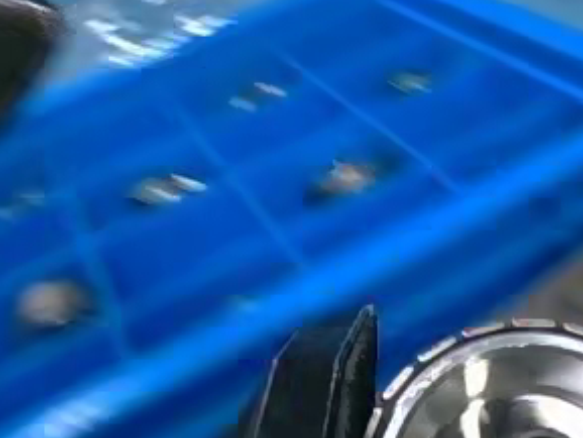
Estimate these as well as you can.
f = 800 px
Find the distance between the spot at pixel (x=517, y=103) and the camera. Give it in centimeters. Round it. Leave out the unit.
27
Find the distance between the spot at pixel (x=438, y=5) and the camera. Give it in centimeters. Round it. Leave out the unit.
32
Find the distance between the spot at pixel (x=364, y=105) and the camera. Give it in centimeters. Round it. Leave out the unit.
31
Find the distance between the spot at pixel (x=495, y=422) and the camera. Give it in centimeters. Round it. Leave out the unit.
8
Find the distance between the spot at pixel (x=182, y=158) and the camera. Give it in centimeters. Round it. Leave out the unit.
32
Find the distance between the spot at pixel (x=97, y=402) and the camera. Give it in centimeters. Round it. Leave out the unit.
18
